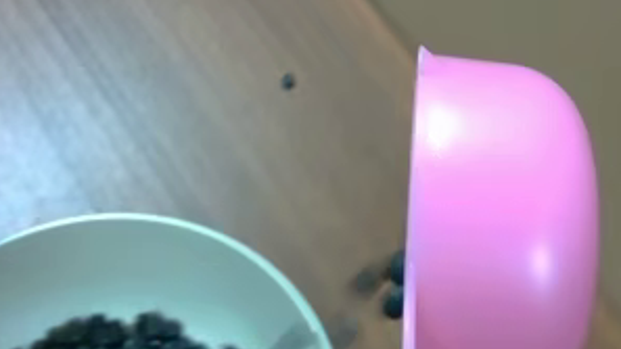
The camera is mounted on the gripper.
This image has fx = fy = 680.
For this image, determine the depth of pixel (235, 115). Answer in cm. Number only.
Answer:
47.4
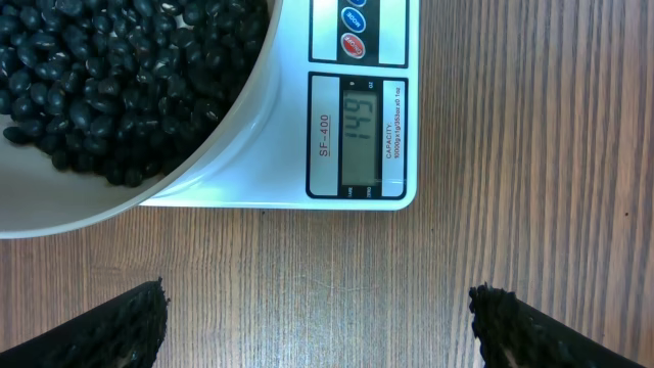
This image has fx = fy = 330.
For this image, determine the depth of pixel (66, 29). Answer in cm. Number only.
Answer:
14.8
